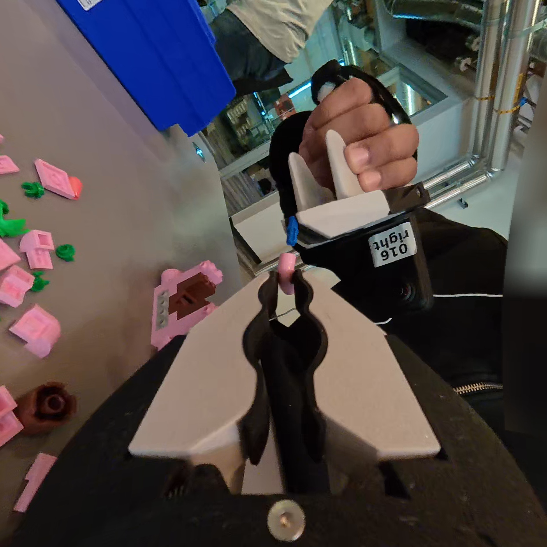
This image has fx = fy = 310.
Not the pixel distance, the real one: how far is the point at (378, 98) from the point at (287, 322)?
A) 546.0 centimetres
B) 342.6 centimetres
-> B
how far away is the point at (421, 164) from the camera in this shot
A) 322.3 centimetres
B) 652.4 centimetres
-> A
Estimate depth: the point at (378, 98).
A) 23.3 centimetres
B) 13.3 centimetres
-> A
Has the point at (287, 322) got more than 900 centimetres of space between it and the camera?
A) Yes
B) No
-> B
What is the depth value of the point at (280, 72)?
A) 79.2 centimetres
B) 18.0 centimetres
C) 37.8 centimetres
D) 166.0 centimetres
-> D
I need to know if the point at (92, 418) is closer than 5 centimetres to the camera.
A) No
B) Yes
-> A
